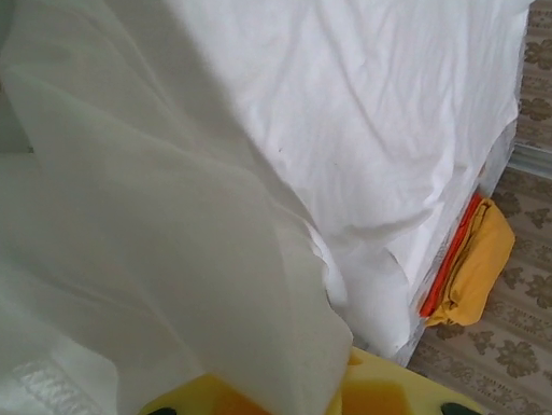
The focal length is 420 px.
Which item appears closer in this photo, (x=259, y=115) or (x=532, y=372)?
(x=259, y=115)

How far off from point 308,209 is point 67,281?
0.534ft

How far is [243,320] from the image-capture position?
0.08 metres

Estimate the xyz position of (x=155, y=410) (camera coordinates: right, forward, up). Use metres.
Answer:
(-0.018, 0.065, -0.031)

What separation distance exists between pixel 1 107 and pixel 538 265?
89.6 cm

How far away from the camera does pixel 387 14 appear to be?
27.5cm

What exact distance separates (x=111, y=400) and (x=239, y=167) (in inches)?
4.95

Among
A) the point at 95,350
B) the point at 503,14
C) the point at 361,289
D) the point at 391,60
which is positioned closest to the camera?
the point at 95,350

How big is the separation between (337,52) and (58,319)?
198 mm

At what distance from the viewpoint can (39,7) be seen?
0.12 metres

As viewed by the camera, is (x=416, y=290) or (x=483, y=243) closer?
(x=416, y=290)

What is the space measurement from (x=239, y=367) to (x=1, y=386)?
0.426ft

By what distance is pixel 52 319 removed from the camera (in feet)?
0.54

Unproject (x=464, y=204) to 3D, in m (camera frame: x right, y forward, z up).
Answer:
(0.302, 0.654, 0.005)

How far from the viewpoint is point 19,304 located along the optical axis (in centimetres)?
15.4

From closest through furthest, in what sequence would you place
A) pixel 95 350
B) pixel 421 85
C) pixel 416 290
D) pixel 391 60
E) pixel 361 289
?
pixel 95 350 < pixel 391 60 < pixel 421 85 < pixel 361 289 < pixel 416 290

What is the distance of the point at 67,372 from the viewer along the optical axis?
17.8 centimetres

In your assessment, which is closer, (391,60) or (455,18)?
(391,60)

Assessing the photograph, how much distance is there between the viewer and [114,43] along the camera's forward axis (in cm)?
13.6

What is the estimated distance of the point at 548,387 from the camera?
0.69 meters

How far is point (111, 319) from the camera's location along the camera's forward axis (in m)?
0.17

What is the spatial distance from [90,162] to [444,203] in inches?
20.44

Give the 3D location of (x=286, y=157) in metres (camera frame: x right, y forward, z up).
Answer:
(0.007, 0.246, 0.029)
